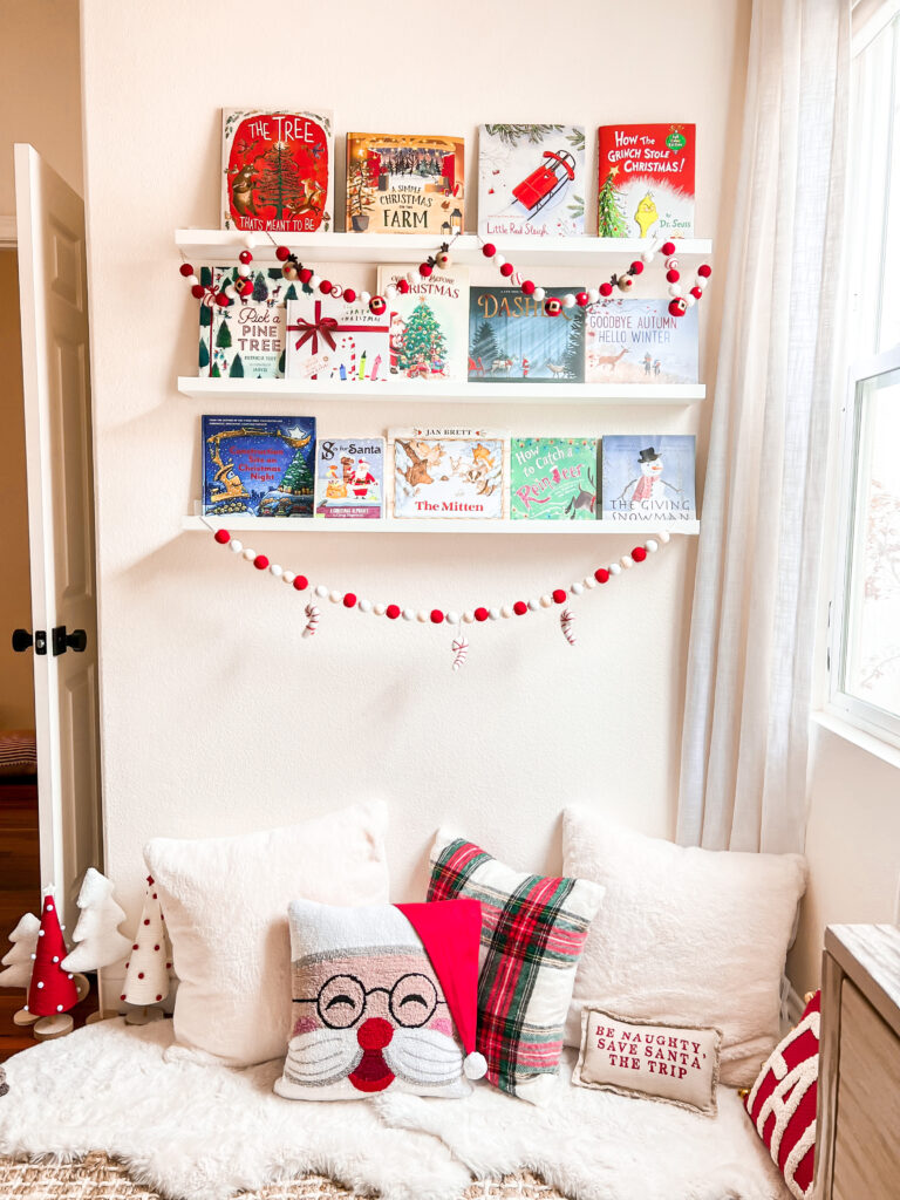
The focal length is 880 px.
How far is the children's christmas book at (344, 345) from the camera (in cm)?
186.5
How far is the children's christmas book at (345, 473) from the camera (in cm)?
189.2
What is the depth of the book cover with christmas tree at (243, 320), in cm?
186.3
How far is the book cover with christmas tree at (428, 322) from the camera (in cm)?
188.1
